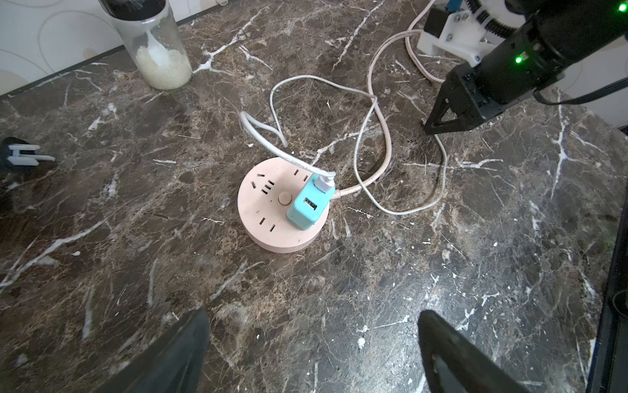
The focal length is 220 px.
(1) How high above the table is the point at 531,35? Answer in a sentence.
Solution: Its height is 152mm.
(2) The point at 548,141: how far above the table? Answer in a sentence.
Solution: Its height is 0mm.
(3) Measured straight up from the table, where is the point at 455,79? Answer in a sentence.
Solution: It's 97mm up.
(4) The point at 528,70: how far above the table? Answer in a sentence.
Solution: Its height is 136mm.
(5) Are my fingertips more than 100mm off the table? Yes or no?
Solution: Yes
